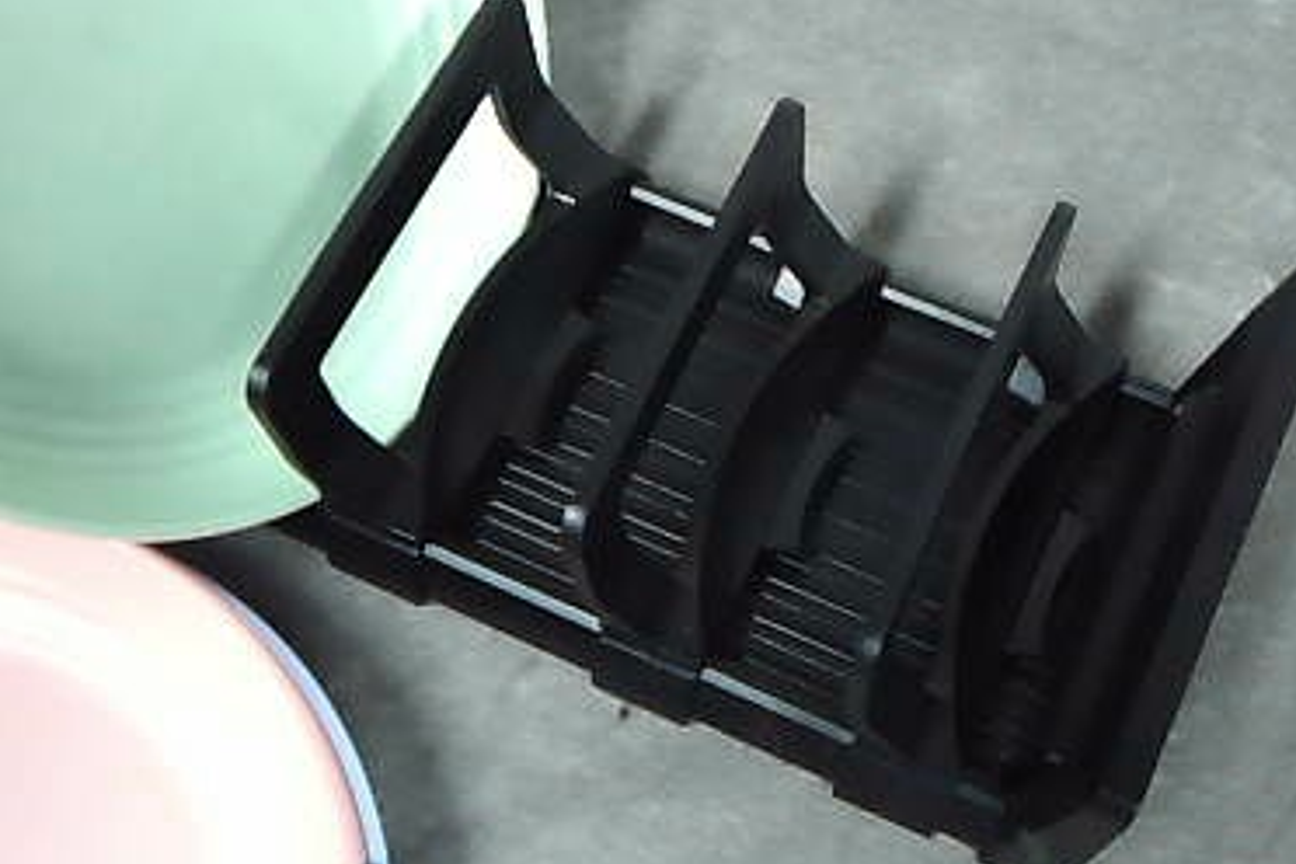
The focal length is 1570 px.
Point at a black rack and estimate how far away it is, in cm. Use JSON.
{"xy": [792, 492], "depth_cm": 35.5}
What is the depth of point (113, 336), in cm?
32.6
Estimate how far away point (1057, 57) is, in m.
0.412
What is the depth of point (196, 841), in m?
0.339
